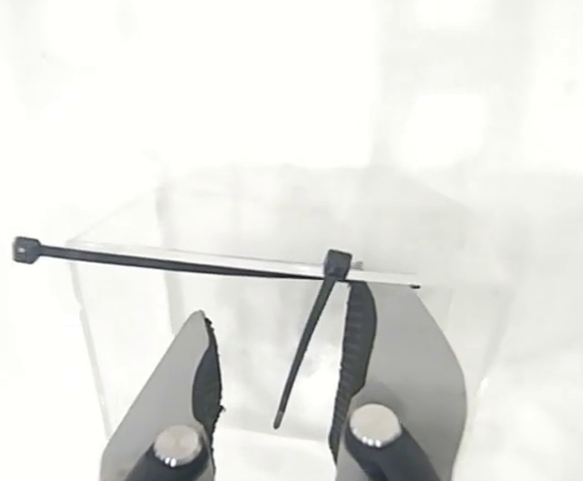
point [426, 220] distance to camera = 13.7 cm
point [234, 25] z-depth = 12.8 cm
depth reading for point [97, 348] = 17.3 cm
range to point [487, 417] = 15.6 cm
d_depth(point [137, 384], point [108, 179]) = 2.8 cm
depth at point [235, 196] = 14.4 cm
